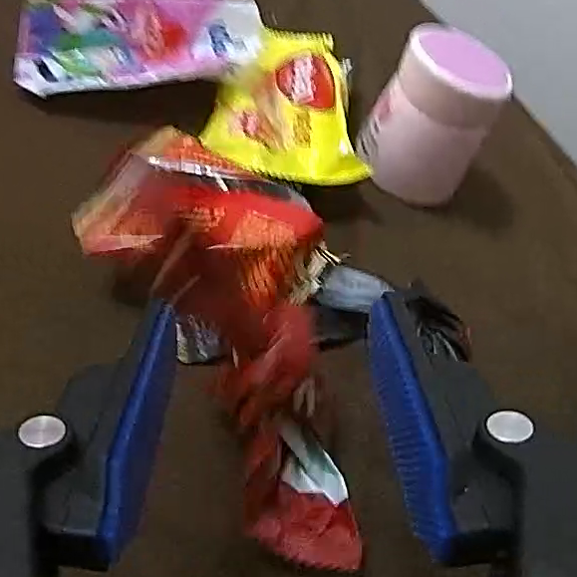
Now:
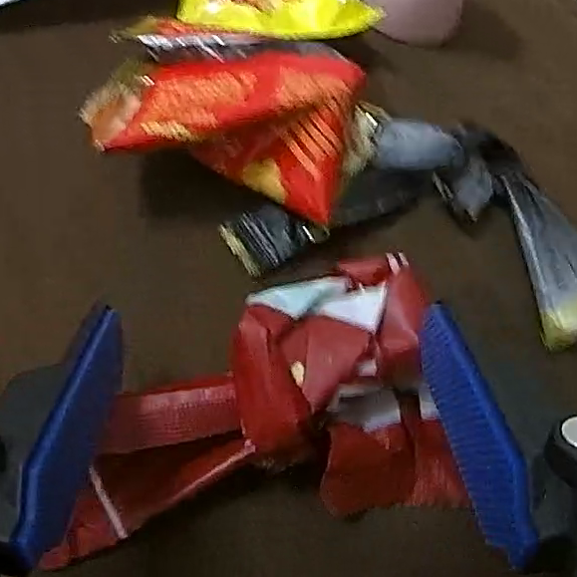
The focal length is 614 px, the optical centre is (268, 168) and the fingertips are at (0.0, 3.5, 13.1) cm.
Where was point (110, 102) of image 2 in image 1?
[107, 204]
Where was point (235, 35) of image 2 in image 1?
[229, 169]
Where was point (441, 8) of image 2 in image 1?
[440, 175]
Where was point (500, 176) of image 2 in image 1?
[430, 332]
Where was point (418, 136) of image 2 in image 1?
[365, 284]
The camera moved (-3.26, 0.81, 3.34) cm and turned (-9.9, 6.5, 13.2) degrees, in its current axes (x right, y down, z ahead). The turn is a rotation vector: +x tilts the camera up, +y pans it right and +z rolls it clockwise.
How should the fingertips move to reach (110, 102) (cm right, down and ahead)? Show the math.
Match in image 1: (107, 204)
Lens distortion: small
With the camera's turn undone = (107, 204) rotated by (9.9, -6.5, -13.2) degrees = (31, 143)
Shift in x = 31 - 110 = -79 px
Pixels from centre = 31 - 268 = -237 px
Depth = (focal length × move right - pixels from centre × move ahead) / shift = (614 × (-3.26) - (-237) × 3.34) / (-79) = (-2001.64 - (-791.58)) / (-79) = -1210.06 / (-79) = 15.3 cm
Right of the camera ≈ -4.1 cm
Down from the camera ≈ -1.7 cm
From the fingertips = (right, down, depth) - fingertips = (-4.1, -1.7, 15.3) - (0.0, 3.5, 13.1) = (-4.1, -5.2, 2.2) cm
Is that point where the fingertips would close? no
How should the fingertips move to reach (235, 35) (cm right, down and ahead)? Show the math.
Match in image 1: (229, 169)
Lens distortion: small
With the camera's turn undone = (229, 169) rotated by (9.9, -6.5, -13.2) degrees = (147, 79)
Shift in x = 147 - 235 = -88 px
Pixels from centre = 147 - 268 = -121 px
Depth = (focal length × move right - pixels from centre × move ahead) / shift = (614 × (-3.26) - (-121) × 3.34) / (-88) = (-2001.64 - (-404.14)) / (-88) = -1597.5 / (-88) = 18.2 cm
Right of the camera = (x - centre x) × depth / focal length = (235 - 268) × 18.2 / 614 = -1.0 cm
Down from the camera = (y - centre y) × depth / focal length = (35 - 168) × 18.2 / 614 = -3.9 cm
From the fingertips = (right, down, depth) - fingertips = (-1.0, -3.9, 18.2) - (0.0, 3.5, 13.1) = (-1.0, -7.4, 5.1) cm
Is that point where the fingertips would close? no
